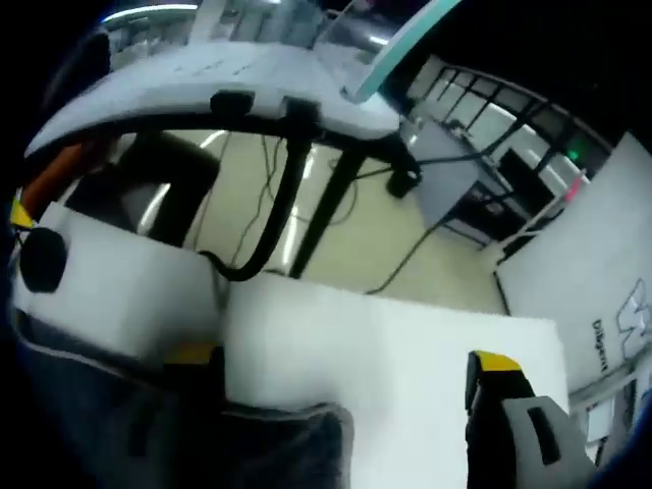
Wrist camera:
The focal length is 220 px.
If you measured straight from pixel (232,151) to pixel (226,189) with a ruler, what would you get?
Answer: 0.489 m.
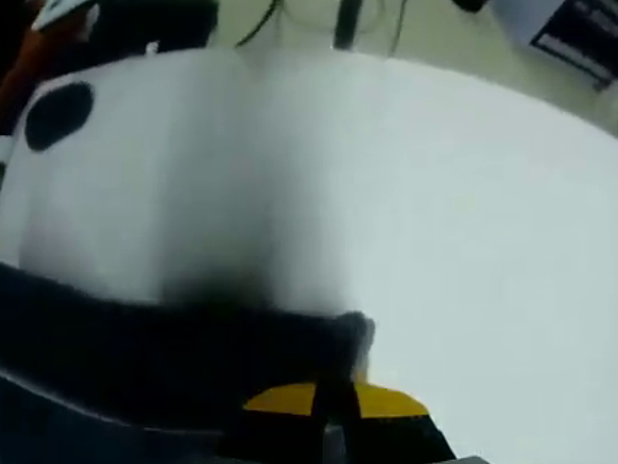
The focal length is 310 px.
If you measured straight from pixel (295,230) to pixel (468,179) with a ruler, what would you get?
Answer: 0.155 m.
